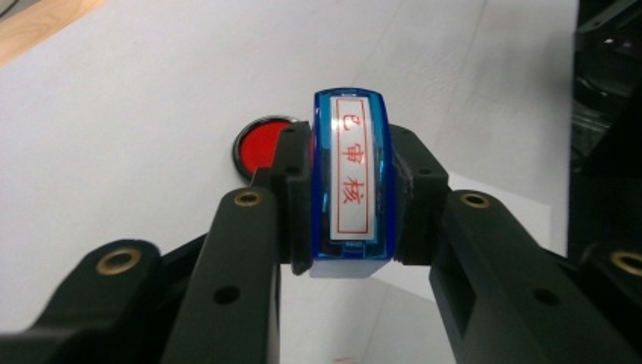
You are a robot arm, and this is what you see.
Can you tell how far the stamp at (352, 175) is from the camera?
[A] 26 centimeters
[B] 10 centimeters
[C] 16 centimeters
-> B
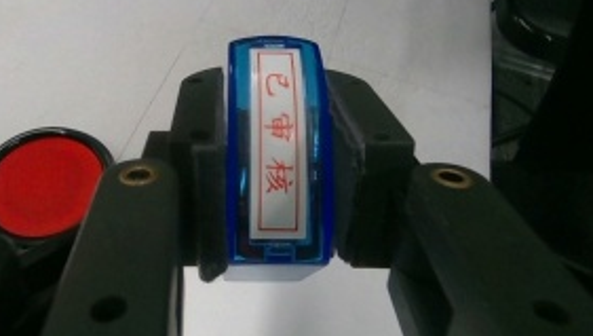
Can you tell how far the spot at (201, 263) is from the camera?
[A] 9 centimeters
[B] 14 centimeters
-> A
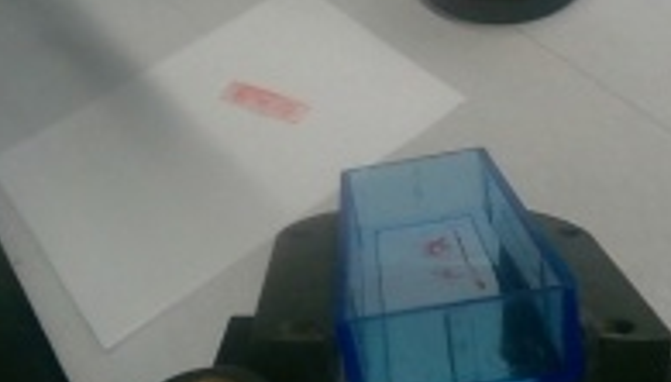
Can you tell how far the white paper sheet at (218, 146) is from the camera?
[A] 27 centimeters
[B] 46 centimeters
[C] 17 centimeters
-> A
